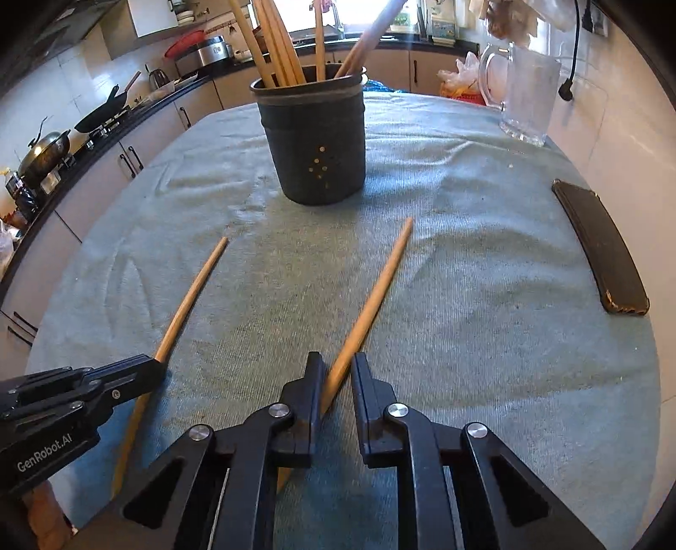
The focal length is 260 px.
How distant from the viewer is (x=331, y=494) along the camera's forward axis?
94mm

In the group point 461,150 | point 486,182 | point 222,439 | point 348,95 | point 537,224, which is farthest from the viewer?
point 461,150

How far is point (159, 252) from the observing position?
7.81 inches

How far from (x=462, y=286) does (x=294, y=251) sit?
11.2 cm

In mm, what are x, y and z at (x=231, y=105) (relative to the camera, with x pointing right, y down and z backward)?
(-611, -1115, -1176)

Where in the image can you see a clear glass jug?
(527, 93)

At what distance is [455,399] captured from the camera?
0.11 meters

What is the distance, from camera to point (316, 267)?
0.541ft

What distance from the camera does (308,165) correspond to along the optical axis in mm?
167

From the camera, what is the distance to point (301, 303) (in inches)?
6.00

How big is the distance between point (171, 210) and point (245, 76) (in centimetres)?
138.0

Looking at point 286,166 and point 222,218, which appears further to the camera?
point 222,218

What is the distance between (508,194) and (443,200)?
74 millimetres

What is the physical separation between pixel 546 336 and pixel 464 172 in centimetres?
16.8

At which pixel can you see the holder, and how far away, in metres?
(317,148), 0.155 metres

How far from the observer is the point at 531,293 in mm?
135

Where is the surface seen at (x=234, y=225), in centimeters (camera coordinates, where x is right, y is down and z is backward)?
(-8.2, -5.5, -20.0)

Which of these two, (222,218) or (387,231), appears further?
(222,218)

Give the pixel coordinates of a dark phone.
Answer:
(599, 250)

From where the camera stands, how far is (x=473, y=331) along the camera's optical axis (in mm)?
129
